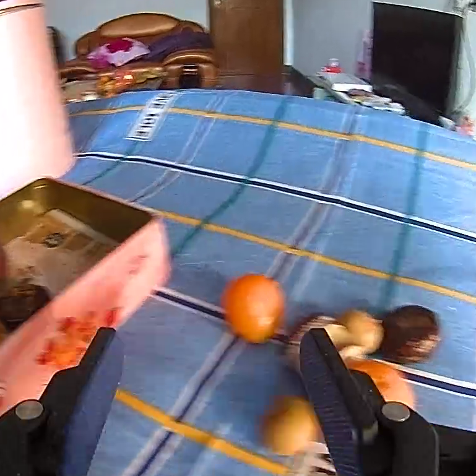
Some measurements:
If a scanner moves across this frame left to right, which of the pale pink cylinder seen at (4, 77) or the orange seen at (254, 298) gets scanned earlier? The pale pink cylinder.
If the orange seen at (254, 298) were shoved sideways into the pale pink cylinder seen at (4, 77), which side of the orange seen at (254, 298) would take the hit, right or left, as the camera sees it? Left.
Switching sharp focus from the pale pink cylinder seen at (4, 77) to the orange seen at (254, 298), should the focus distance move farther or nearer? Nearer.
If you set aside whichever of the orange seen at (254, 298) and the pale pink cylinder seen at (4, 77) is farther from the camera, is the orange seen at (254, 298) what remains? Yes.
